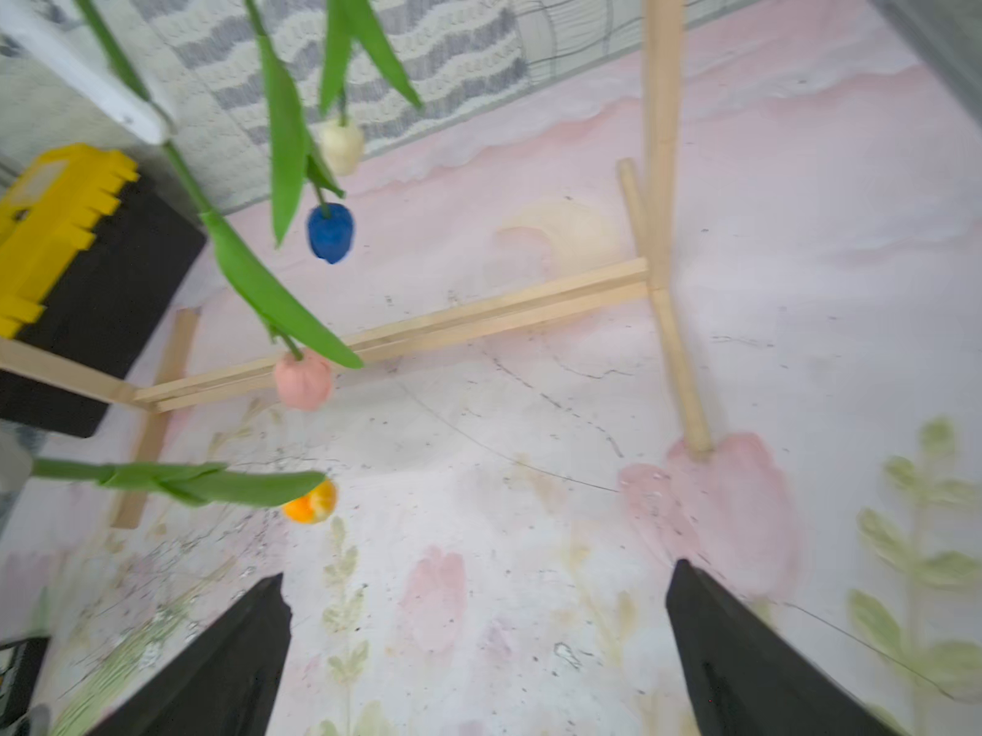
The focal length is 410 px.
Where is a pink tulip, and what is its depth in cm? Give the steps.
Position in the image: (713, 512)
Opposite edges: (650, 550), (790, 497)
Size in the image = sqrt((790 - 650)^2 + (550 - 497)^2) = 150 px
Physical size ≈ 9.3 cm
Depth = focal length * physical size / size in the image = 410 * 9.3 / 150 = 25.4 cm
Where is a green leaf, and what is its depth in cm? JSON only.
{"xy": [955, 665], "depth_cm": 21.0}
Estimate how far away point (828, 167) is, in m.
0.346
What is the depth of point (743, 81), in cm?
41.7
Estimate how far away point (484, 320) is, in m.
0.369
